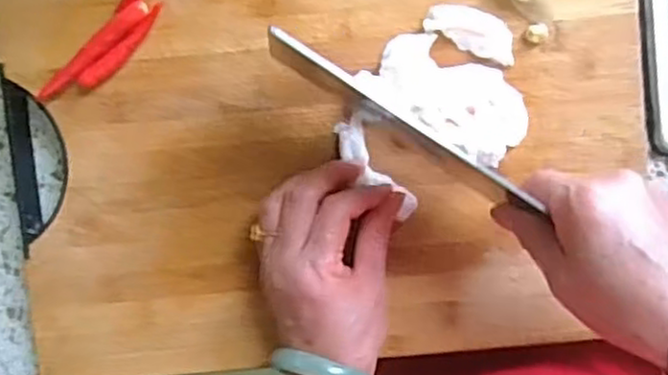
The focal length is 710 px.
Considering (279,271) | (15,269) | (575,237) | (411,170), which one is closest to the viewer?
(575,237)

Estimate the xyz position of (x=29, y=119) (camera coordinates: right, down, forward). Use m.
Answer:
(-0.201, -0.045, 0.475)

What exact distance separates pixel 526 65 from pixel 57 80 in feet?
0.947

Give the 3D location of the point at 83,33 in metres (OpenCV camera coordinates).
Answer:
(-0.154, -0.095, 0.444)

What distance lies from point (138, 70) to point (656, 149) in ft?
1.100

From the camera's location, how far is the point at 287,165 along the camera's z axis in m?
0.447

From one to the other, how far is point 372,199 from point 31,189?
23.0 centimetres

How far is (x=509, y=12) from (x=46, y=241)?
0.323 m

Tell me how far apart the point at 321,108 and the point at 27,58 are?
0.606 feet

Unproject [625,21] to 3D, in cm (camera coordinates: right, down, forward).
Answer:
(17.8, -10.1, 42.6)

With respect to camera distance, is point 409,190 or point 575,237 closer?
point 575,237

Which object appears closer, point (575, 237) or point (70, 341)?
point (575, 237)

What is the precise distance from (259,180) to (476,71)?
151 mm

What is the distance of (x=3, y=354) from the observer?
493 mm

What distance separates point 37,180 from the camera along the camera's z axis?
18.79 inches

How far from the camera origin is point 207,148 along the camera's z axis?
44.7cm

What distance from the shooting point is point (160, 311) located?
1.494 feet

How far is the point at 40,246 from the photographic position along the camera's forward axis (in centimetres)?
45.8

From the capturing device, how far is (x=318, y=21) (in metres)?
0.438

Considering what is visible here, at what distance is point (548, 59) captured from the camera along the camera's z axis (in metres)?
0.430

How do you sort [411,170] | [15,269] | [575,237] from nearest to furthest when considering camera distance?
[575,237] → [411,170] → [15,269]

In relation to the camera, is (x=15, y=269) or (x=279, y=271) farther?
(x=15, y=269)

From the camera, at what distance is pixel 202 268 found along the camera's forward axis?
45.5cm
